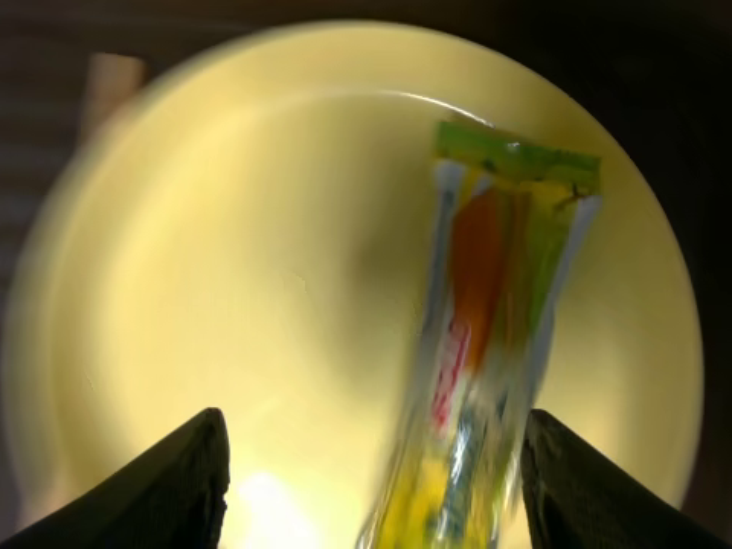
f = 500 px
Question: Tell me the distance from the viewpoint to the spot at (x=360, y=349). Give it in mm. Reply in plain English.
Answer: 157 mm from the camera.

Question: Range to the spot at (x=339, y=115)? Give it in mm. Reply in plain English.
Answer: The depth is 153 mm.

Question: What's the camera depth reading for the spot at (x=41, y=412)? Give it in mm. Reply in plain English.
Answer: Its depth is about 147 mm.

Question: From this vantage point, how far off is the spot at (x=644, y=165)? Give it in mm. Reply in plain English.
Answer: 152 mm or so.

